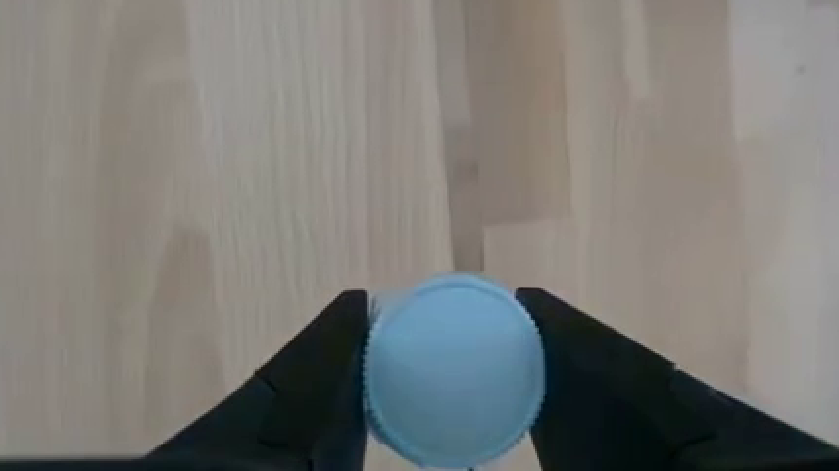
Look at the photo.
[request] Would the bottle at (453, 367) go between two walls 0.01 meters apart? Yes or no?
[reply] no
